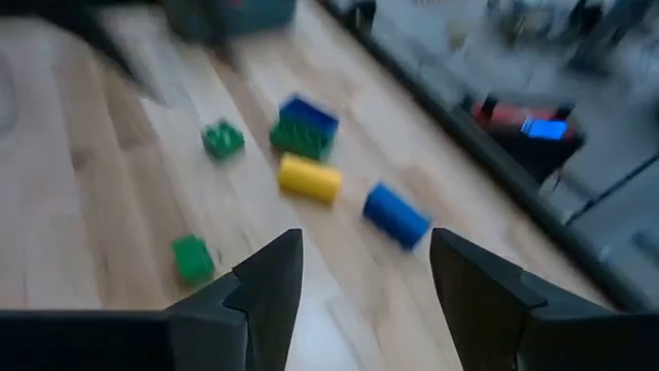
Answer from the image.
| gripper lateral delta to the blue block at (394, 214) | right 4.6 cm |
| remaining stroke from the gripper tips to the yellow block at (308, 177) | 21.6 cm |
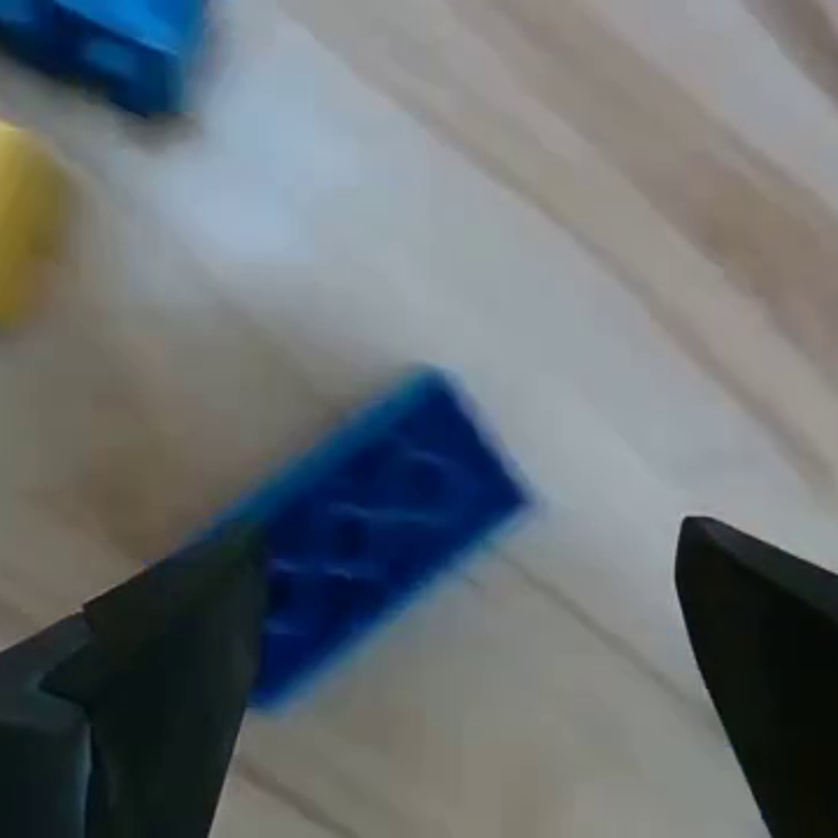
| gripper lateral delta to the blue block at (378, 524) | left 1.4 cm |
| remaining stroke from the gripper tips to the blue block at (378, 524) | 2.2 cm |
